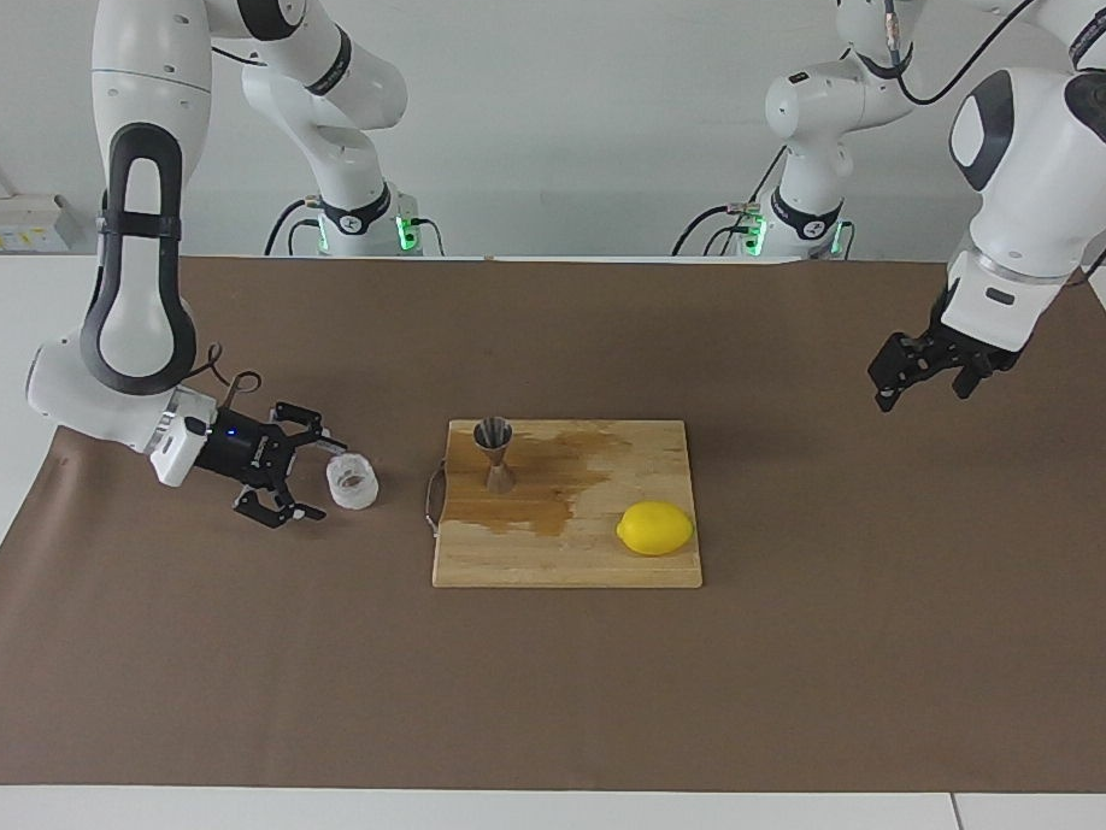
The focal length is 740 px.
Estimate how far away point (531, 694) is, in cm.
83.6
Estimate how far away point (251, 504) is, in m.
0.861
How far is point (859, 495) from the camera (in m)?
0.987
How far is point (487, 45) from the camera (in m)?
1.598
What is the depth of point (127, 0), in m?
0.706
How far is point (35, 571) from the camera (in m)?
0.910
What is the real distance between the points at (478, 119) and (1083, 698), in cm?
156.1
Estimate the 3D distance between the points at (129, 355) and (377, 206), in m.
0.676
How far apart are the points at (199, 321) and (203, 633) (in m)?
0.513
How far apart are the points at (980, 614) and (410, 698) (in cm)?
68.3
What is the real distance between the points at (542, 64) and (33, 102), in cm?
116.6
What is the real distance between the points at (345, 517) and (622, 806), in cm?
48.0
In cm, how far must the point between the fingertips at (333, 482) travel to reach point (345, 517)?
5.1
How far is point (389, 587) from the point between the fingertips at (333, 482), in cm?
15.4
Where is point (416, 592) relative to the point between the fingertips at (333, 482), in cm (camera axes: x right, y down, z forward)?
11.6, 12.9, -4.5
